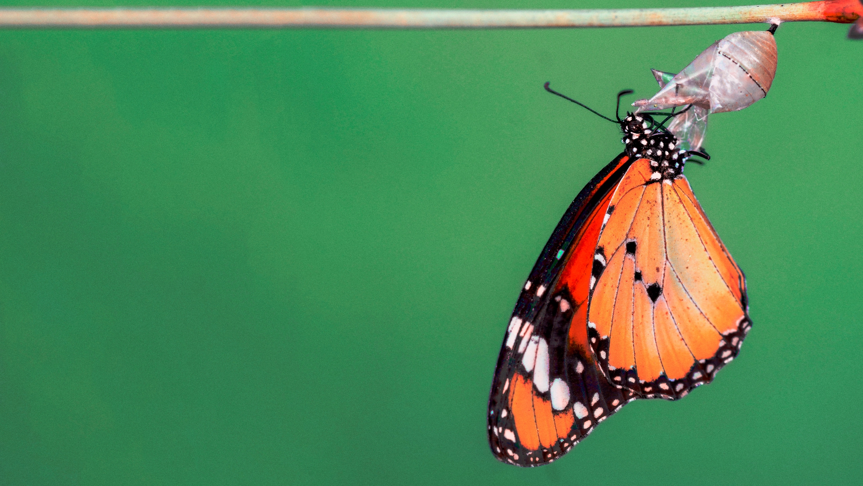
Question: Report the depth value at the translucent pupal shell located at (722, 75).
Answer: 75 millimetres

Question: Looking at this photo, what's the depth of the butterfly?
Answer: 101 millimetres

Question: what is distance of the spot at (707, 256) to the camera
Answer: 97 millimetres

Question: Which one is more in the foreground, the spot at (223, 20) or the spot at (666, 173)?
Answer: the spot at (223, 20)

Question: Quick one: depth of the spot at (733, 93)?
Answer: 76 millimetres

Question: how far apart the butterfly located at (617, 303) and the translucent pupal shell located at (722, 75)
Answer: 37 millimetres

Question: Checking: how far is the spot at (707, 256) from the spot at (733, 93)?
Answer: 28 millimetres

